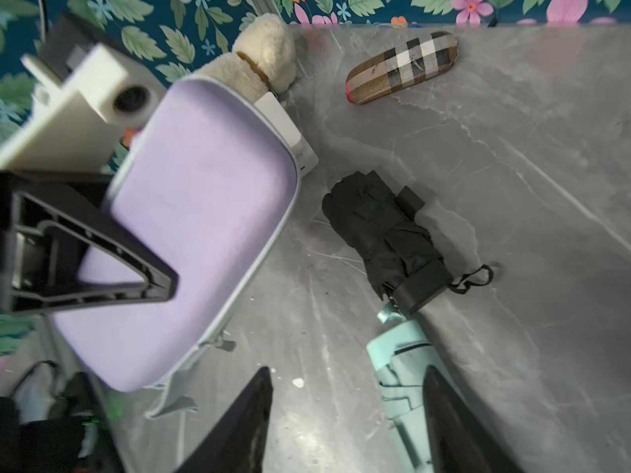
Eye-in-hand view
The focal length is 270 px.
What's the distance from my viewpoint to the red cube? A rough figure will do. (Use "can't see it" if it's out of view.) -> can't see it
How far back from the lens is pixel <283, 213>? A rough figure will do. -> It's about 0.14 m away.
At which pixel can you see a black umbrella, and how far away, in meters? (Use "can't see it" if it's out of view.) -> <387, 238>, 0.26 m
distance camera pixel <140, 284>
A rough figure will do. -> Around 0.15 m.
